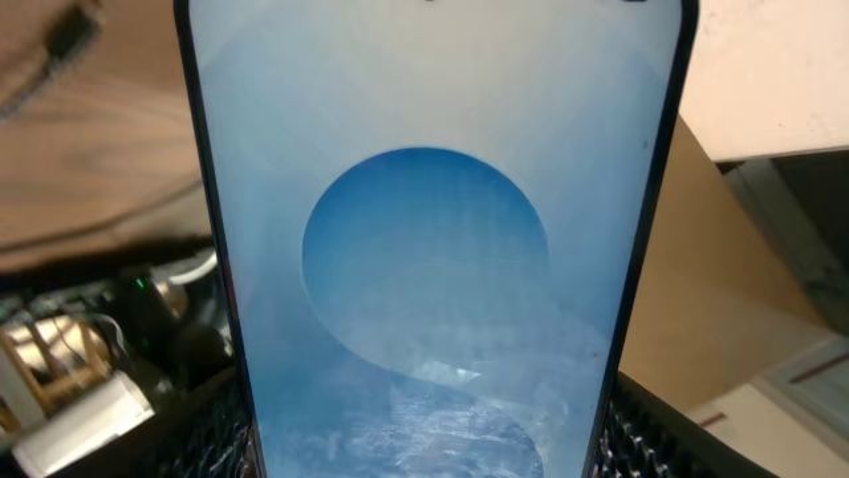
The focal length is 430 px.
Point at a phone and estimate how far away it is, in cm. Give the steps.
Pixel: (434, 134)
Edge pixels: (215, 238), (646, 238)
Size in pixels = 646 - 215 = 431 px
Actual size ≈ 7.6 cm
Distance from the camera = focal length * actual size / size in pixels = 430 * 7.6 / 431 = 7.6 cm
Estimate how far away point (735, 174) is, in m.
0.860
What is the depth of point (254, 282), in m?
0.080
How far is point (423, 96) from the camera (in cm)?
6.7
